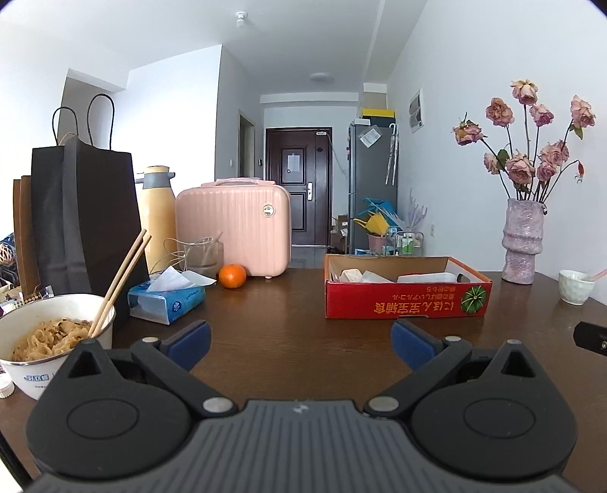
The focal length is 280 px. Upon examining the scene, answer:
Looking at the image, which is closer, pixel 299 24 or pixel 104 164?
pixel 104 164

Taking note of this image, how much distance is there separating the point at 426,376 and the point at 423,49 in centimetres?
260.5

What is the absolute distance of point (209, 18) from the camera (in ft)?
6.30

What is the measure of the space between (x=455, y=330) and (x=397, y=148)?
304.8cm

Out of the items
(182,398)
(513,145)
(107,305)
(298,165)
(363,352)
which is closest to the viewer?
(182,398)

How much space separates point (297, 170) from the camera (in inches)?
194.01

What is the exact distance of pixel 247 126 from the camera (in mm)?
4069

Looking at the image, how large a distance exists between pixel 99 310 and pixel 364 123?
130.89 inches

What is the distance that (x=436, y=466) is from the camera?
3.7 centimetres

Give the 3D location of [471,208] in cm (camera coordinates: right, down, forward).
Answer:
(95.3, -25.2, 138.1)

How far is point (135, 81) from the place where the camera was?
8.742 ft

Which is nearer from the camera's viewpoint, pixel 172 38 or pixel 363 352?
pixel 363 352

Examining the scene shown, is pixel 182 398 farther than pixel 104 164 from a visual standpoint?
No

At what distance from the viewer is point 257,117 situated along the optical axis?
4354mm

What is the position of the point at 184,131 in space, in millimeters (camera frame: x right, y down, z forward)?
(-1292, -1346, 2744)

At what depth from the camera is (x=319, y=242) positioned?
5.14m

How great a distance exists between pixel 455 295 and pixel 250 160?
419.6 centimetres

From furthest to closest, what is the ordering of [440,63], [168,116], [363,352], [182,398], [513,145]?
[168,116] > [440,63] > [513,145] > [363,352] > [182,398]

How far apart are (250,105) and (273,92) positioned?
706 millimetres

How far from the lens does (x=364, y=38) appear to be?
2360 mm

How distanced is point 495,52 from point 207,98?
9.066ft

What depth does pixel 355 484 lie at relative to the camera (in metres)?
0.04

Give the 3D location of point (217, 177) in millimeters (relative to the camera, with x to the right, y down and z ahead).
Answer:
(-923, -830, 2953)
